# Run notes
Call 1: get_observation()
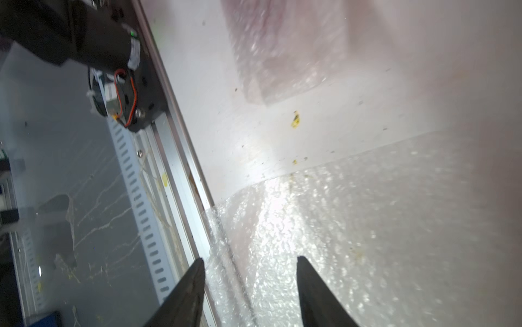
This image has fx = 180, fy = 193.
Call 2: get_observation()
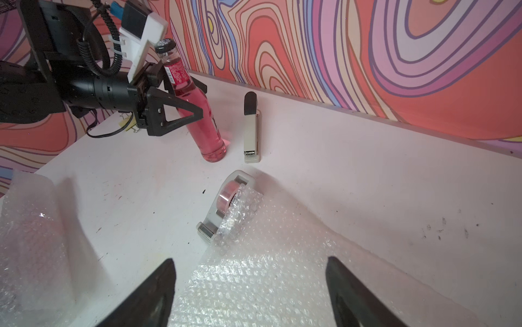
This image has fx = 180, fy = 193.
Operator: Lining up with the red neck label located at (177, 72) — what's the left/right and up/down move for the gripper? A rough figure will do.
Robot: 0.12 m to the left, then 0.08 m up
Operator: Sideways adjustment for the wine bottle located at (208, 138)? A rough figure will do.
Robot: 0.09 m to the left
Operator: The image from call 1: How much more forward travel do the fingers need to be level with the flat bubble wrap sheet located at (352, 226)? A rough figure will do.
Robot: approximately 0.06 m
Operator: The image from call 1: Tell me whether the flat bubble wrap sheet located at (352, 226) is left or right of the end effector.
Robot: right
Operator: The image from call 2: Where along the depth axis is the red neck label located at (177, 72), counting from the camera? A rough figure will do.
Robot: approximately 0.28 m
